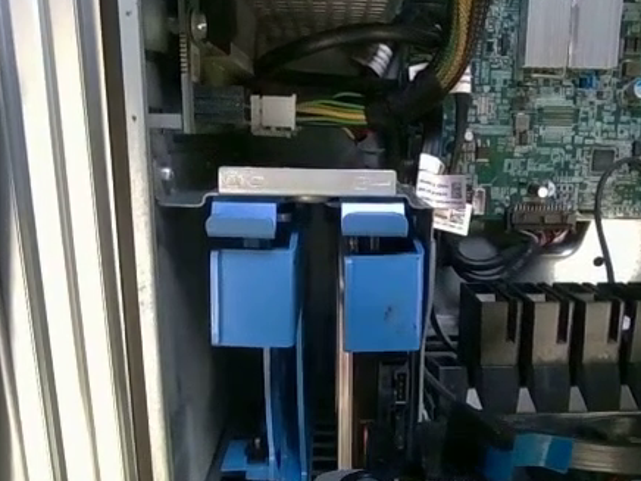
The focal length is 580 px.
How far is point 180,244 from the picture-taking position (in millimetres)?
147

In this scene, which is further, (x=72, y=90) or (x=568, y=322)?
(x=72, y=90)

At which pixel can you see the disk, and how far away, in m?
(369, 387), 0.164 m

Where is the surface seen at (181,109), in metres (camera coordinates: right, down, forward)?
(-0.036, -0.034, 0.157)

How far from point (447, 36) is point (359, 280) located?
101 mm

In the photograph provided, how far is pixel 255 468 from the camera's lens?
0.637 ft

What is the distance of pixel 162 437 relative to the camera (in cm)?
14.5

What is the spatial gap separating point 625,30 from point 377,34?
151mm

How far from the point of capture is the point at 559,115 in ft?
0.906

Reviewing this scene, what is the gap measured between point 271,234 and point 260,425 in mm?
103

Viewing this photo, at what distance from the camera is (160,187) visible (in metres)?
0.140

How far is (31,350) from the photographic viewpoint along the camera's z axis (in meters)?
0.329

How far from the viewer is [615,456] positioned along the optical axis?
0.173m

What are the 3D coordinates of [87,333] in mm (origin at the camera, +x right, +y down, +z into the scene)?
(-129, 52, 328)

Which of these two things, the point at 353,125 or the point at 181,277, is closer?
the point at 181,277

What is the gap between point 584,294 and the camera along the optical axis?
0.227 m

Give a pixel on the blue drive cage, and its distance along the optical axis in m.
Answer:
(258, 343), 0.153 m

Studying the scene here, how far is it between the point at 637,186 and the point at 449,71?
0.468ft
